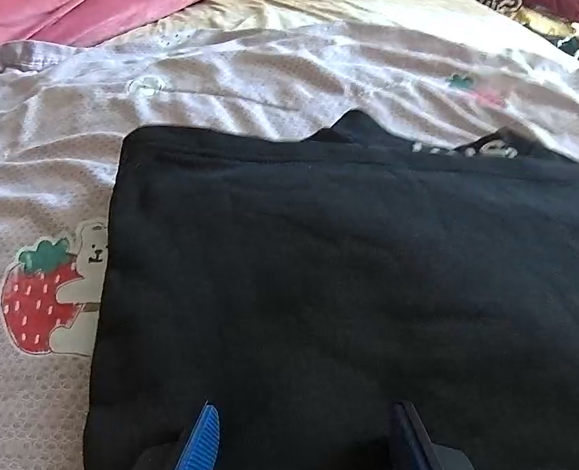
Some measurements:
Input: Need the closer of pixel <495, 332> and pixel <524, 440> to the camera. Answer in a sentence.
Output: Comparing pixel <495, 332> with pixel <524, 440>, the nearer to the camera is pixel <524, 440>.
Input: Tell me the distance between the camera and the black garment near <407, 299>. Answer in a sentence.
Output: Along the camera's viewing axis, the black garment near <407, 299> is 14.8 centimeters out.
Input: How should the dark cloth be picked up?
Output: Gently pinch it by an edge.
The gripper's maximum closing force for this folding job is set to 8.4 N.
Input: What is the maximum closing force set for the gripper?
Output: 8.4 N
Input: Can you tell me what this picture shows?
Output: A dark piece of cloth lies spread out on a pale, wrinkled sheet printed with strawberries and a white animal, with gripper tips at the bottom edge.
